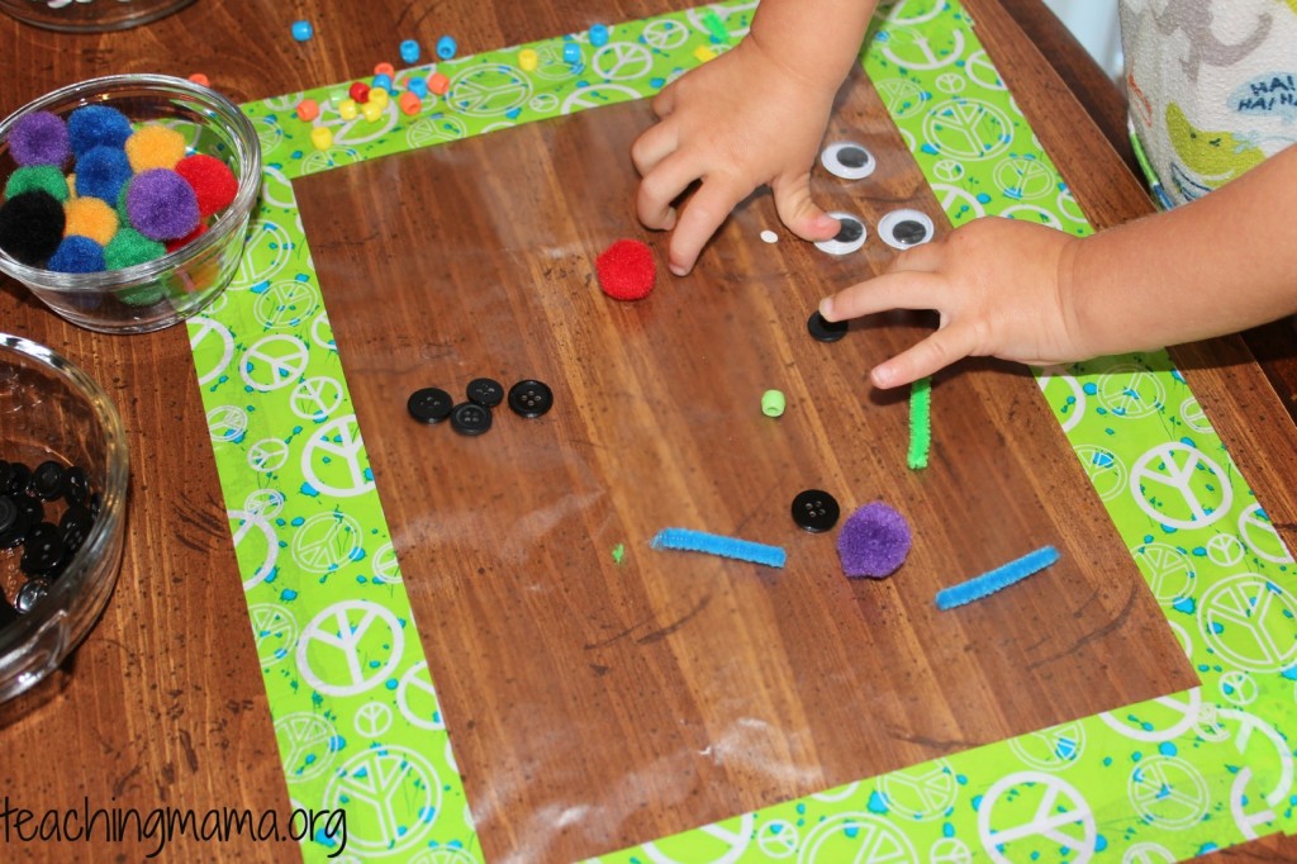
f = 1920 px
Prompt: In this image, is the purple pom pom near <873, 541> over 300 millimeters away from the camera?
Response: yes

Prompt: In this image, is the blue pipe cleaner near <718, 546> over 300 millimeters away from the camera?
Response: yes

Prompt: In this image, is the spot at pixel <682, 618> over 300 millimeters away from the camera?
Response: yes

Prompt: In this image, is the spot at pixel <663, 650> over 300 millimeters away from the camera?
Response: yes

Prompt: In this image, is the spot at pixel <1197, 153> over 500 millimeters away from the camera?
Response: yes

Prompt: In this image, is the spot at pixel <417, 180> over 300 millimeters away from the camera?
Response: yes

